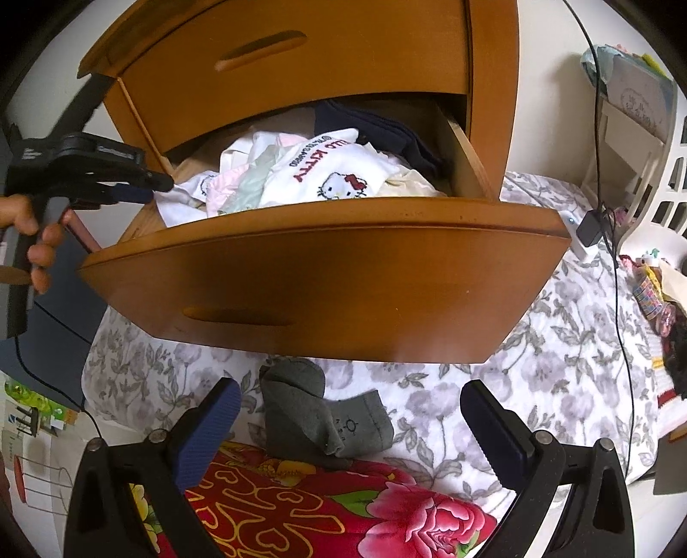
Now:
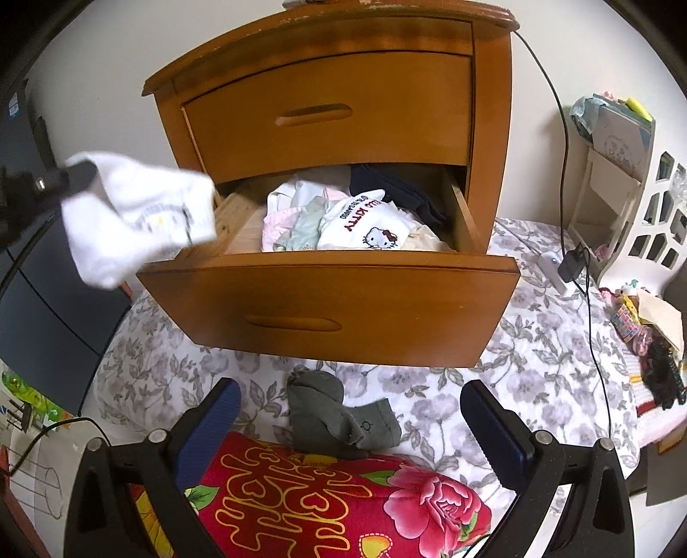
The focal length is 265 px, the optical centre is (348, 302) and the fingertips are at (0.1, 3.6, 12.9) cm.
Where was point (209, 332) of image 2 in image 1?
[159, 326]
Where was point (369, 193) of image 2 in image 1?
[335, 133]
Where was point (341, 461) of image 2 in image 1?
[319, 471]
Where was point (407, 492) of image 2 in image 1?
[390, 526]
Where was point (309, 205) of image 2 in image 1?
[260, 157]
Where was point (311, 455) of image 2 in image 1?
[287, 461]
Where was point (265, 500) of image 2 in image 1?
[218, 531]
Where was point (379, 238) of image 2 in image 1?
[340, 186]
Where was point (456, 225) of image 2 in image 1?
[456, 170]
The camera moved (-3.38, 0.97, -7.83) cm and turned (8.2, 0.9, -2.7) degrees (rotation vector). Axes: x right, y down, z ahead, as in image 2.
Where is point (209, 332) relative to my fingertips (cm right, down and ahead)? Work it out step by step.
Match in image 1: (159, 326)
Lens distortion: too large to triangulate
Depth by eye ~ 29.9 cm
Right of the camera ~ -17.5 cm
Down from the camera ~ 3.9 cm
From the fingertips = (right, down, depth) - fingertips = (-17.5, 3.9, 29.9) - (0.1, 3.6, 12.9) = (-17.6, 0.3, 17.0) cm
Between the fingers? no
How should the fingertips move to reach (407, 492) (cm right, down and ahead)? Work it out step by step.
Match in image 1: (390, 526)
Lens distortion: too large to triangulate
Depth by eye ~ 19.0 cm
Right of the camera ~ 5.4 cm
Down from the camera ~ 17.4 cm
From the fingertips = (right, down, depth) - fingertips = (5.4, 17.4, 19.0) - (0.1, 3.6, 12.9) = (5.3, 13.8, 6.1) cm
Between the fingers? no
